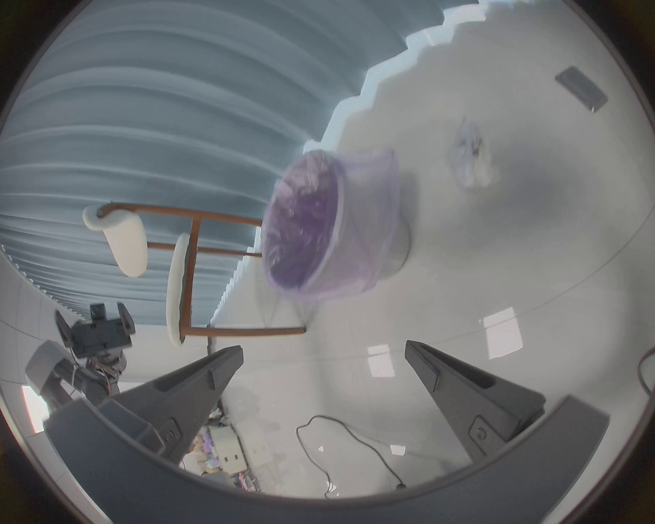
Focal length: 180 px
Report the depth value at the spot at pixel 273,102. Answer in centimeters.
42.6

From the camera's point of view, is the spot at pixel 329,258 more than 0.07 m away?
yes

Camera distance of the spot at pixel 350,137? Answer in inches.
19.6

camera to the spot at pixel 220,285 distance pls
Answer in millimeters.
1609

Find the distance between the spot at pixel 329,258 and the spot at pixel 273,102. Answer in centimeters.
58.0

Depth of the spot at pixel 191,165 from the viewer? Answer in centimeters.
54.1

